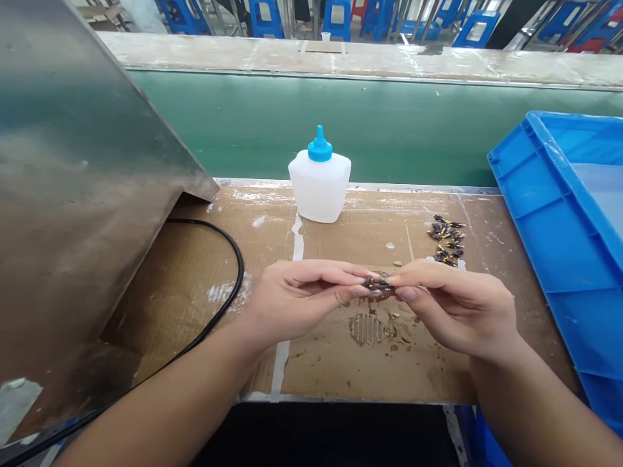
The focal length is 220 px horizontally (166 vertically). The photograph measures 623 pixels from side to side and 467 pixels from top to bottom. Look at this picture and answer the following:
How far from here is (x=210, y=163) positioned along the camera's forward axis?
0.515m

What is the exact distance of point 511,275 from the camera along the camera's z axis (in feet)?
1.078

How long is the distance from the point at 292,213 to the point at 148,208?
0.662ft

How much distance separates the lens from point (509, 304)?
0.537 feet

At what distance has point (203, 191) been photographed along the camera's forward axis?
395mm

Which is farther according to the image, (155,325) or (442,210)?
(442,210)

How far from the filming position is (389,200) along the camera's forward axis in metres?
0.413

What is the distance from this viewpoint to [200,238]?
0.386m

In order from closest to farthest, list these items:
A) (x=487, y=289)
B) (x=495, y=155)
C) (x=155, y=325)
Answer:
(x=487, y=289), (x=155, y=325), (x=495, y=155)

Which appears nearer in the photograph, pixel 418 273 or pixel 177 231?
pixel 418 273

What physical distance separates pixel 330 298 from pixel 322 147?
203 mm

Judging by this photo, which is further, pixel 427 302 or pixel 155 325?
pixel 155 325

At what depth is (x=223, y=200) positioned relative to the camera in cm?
43.0

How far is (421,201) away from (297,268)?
12.98 inches

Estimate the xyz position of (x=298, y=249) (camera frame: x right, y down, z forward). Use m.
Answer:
(-0.020, 0.033, 0.368)

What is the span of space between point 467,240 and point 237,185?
44.6 centimetres

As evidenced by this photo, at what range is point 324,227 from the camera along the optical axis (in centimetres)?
38.7

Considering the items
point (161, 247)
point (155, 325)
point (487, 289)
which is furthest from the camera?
point (161, 247)

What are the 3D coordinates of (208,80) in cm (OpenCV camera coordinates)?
(-31.0, -61.6, 69.3)

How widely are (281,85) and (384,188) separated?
0.585 m

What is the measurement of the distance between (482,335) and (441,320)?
0.106ft

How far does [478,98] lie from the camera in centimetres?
62.4

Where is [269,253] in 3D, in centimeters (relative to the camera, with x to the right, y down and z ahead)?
(-6.6, 4.2, 36.7)
